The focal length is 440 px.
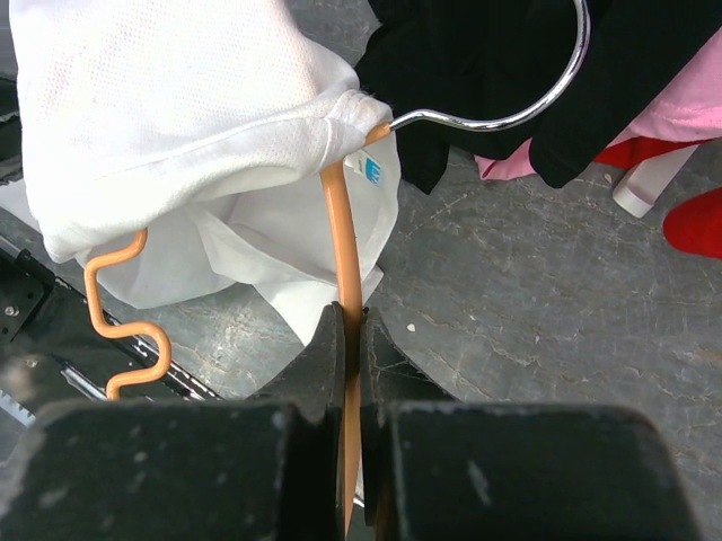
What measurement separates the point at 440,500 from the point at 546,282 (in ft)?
1.308

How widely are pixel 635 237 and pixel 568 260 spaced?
64 millimetres

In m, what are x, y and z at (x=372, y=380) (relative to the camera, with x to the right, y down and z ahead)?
(0.002, 0.021, 0.086)

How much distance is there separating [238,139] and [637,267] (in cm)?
38.2

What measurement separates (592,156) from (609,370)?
0.784 feet

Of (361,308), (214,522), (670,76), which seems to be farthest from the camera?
(670,76)

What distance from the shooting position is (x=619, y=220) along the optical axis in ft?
1.299

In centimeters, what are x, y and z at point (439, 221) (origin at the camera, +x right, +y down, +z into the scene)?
(7.2, -4.7, 40.7)

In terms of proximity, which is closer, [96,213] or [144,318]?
[96,213]

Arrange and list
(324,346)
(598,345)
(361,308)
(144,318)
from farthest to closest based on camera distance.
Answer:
1. (144,318)
2. (598,345)
3. (361,308)
4. (324,346)

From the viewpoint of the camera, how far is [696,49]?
16.1 cm

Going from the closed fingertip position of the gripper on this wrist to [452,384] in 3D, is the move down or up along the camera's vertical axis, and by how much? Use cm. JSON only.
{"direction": "down", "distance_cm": 8.4}

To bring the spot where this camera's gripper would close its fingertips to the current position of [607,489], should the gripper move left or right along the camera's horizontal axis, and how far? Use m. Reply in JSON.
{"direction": "right", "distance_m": 0.019}

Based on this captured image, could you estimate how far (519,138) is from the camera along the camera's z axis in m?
0.346

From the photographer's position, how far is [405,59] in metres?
0.384

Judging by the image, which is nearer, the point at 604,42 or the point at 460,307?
the point at 604,42

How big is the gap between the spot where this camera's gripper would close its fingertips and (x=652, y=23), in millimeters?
159

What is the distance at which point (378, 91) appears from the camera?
0.397 m

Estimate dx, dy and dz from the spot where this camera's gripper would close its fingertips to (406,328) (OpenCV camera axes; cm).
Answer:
(4.3, 3.4, 24.9)

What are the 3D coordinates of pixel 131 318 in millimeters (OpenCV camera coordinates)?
(-218, 44, 416)

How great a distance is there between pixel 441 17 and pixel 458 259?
0.210 m

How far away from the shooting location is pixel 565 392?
384 millimetres

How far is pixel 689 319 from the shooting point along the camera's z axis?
1.256ft

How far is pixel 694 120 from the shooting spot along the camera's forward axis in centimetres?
18.7

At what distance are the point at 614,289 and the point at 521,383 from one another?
11.8 cm

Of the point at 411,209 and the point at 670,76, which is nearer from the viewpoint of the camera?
the point at 670,76

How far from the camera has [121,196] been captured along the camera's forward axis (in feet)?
0.490
